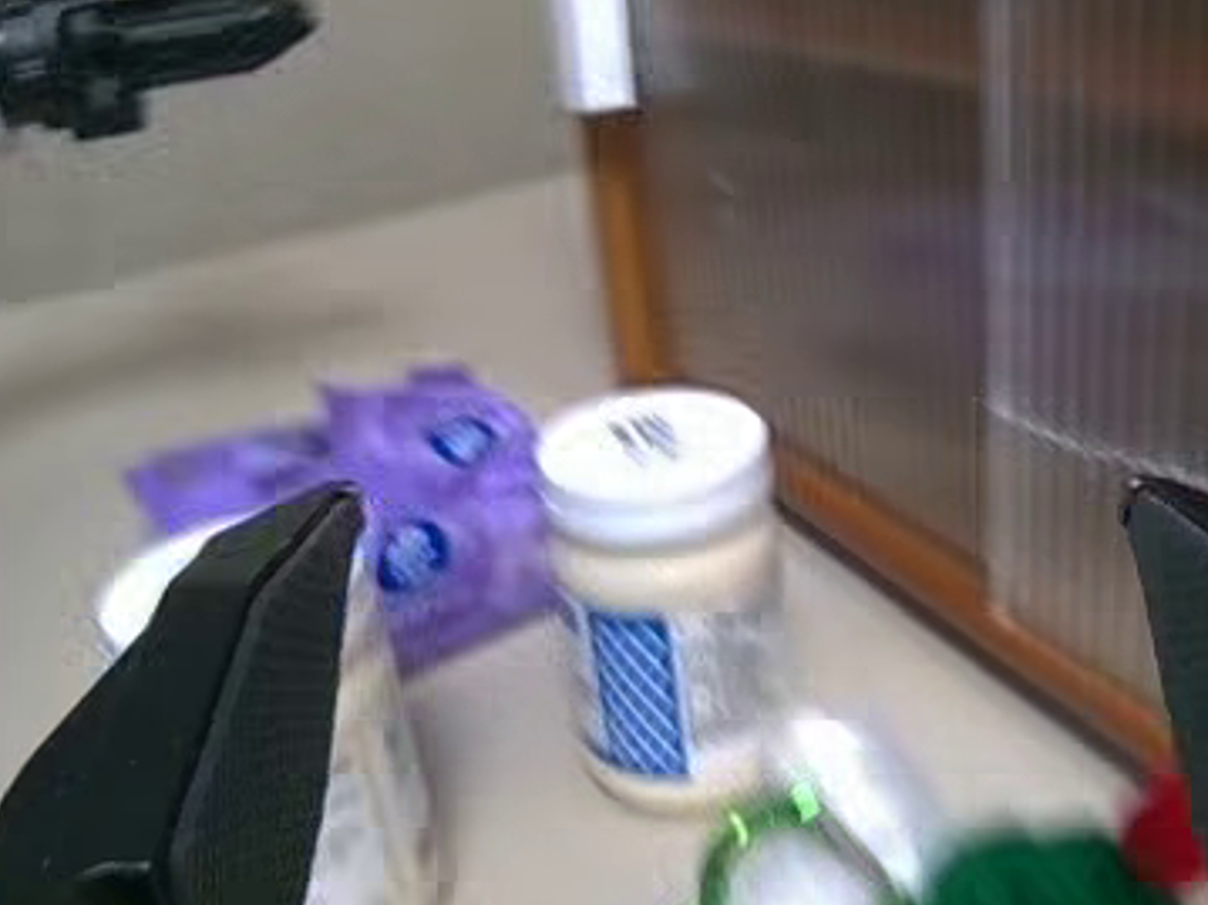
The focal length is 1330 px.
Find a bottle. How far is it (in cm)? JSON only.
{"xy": [657, 476], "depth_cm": 29.6}
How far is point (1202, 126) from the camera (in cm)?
24.9
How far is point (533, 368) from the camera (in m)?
0.572
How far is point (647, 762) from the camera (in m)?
0.319
